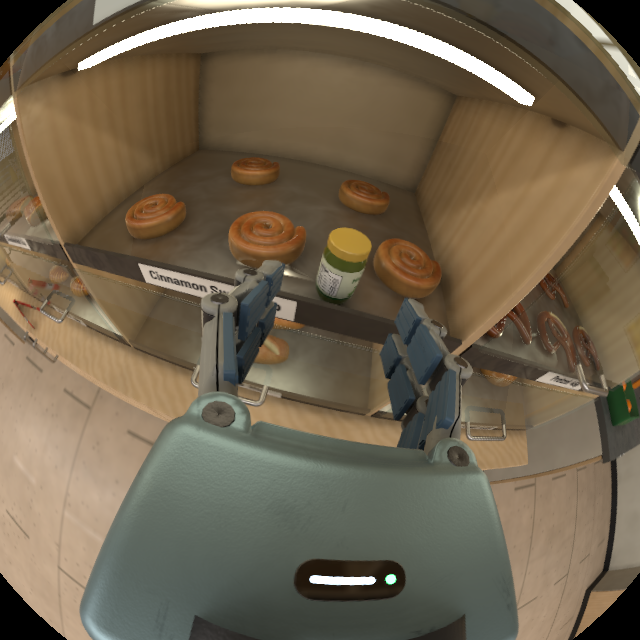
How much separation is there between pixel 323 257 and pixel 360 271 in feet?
0.126

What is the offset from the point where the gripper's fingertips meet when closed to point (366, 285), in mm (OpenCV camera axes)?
(48, -45, 149)

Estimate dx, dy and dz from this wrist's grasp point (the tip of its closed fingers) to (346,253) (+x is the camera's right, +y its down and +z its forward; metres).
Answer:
(0.014, -0.061, 0.062)

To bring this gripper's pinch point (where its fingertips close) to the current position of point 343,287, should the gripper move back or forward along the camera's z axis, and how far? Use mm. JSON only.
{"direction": "forward", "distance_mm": 96}

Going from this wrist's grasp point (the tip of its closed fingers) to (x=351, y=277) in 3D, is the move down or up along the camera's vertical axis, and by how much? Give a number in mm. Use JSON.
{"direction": "up", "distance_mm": 43}

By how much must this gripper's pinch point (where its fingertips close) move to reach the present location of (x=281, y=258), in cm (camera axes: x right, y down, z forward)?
(-5.3, -7.2, 12.2)

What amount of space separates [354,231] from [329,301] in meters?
0.079

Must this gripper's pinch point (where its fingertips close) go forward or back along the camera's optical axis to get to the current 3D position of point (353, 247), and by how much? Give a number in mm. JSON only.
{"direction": "forward", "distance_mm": 66}

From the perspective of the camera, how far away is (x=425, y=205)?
1.463 feet

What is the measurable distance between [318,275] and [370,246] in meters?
0.064

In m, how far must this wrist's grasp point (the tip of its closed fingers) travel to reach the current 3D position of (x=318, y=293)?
0.123

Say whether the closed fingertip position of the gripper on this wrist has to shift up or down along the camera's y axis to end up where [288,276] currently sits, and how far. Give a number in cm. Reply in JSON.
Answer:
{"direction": "up", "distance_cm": 5.3}

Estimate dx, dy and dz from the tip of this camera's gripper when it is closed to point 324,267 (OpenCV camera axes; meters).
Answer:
(-0.005, -0.054, 0.089)

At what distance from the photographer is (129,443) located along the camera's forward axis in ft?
2.836

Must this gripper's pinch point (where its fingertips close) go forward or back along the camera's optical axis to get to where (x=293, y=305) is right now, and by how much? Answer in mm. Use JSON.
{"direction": "forward", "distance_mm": 98}

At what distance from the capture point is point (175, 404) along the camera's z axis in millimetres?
451

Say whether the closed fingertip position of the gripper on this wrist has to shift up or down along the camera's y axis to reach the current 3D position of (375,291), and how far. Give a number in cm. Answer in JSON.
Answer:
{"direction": "up", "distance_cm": 3.7}

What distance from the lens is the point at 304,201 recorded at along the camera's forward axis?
39.1 centimetres

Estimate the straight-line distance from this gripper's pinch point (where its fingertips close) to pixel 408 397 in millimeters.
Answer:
61

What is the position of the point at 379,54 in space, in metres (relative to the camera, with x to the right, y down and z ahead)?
(0.089, -0.395, 0.202)
